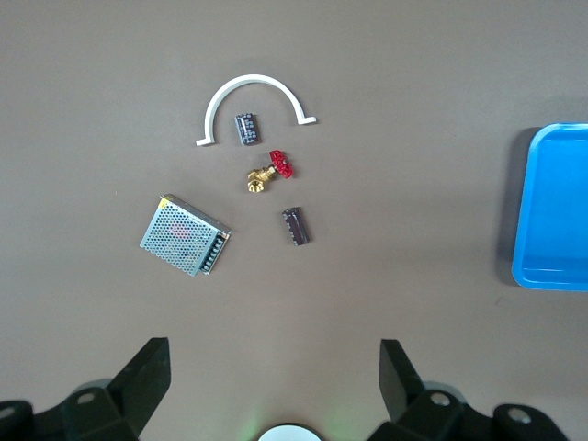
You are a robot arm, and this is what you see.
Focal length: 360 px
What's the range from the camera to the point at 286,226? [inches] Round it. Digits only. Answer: 25
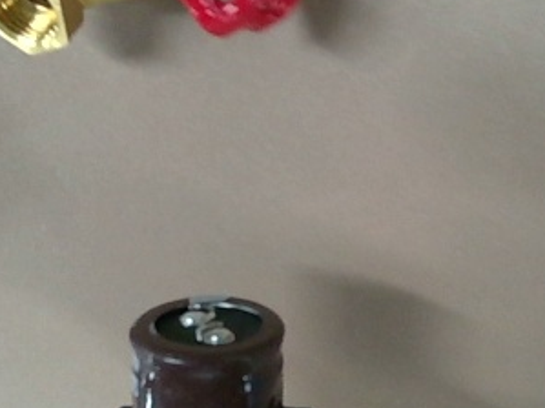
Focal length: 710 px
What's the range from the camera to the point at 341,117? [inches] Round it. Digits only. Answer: 7
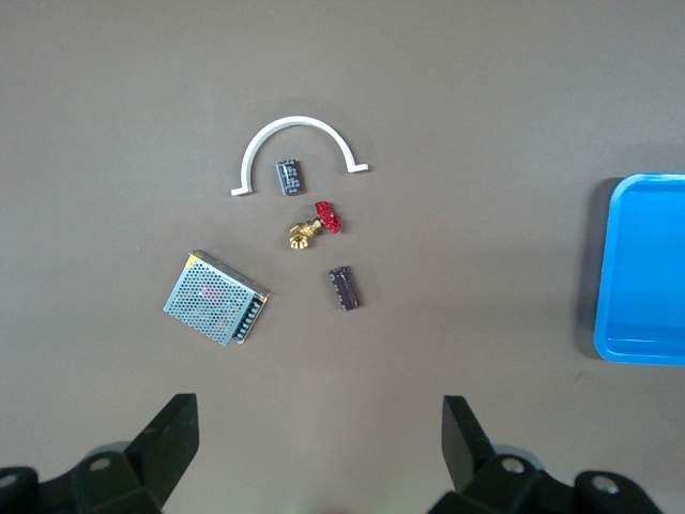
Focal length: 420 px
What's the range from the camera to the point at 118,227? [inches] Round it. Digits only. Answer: 25
